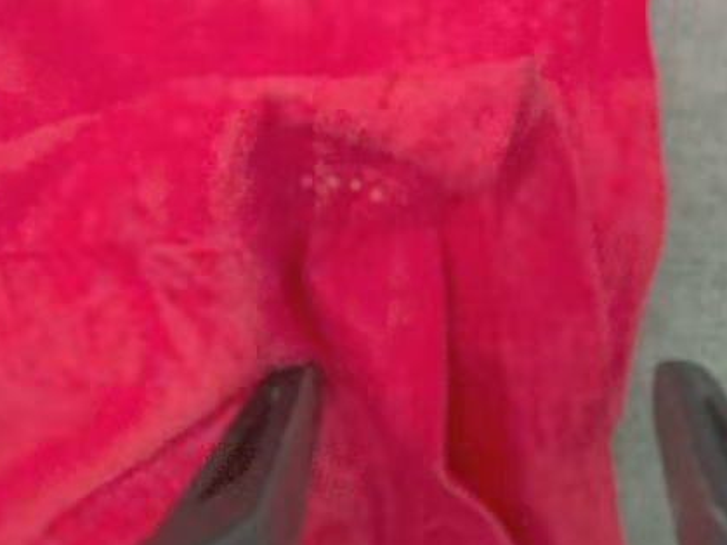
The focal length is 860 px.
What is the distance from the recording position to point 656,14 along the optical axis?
0.354 feet

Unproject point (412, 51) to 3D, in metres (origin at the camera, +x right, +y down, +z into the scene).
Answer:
(0.006, -0.027, 0.107)

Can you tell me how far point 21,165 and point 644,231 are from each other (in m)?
0.08

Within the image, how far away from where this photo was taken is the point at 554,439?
103mm

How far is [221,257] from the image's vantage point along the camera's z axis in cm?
10.6

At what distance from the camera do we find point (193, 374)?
0.11m

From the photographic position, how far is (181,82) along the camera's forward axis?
110mm

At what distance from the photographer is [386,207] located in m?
0.10

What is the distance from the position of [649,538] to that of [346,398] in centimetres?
4.7

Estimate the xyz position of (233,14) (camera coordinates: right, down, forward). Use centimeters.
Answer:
(-1.6, -3.1, 10.9)

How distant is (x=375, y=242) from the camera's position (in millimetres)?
104

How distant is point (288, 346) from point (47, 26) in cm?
4.9

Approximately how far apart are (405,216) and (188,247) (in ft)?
0.09

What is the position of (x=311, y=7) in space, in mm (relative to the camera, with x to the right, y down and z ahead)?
(-6, -32, 108)

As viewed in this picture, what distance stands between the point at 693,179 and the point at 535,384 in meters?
0.04

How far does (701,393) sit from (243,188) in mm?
58

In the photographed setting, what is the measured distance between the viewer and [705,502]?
78 mm

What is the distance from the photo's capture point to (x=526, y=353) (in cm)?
10.2
